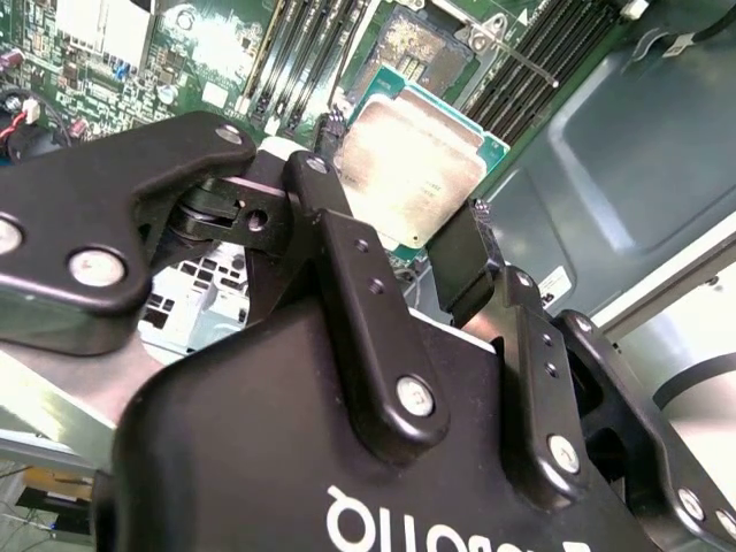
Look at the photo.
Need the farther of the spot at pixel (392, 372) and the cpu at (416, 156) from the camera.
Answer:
the cpu at (416, 156)
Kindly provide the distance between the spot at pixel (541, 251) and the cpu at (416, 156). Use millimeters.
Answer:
133 millimeters
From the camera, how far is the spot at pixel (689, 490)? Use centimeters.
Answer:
8.9 centimeters
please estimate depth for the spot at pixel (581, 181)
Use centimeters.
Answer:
23.9 centimeters
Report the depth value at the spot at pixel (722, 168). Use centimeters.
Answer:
17.3 centimeters
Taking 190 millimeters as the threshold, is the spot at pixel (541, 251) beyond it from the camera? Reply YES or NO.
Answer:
YES
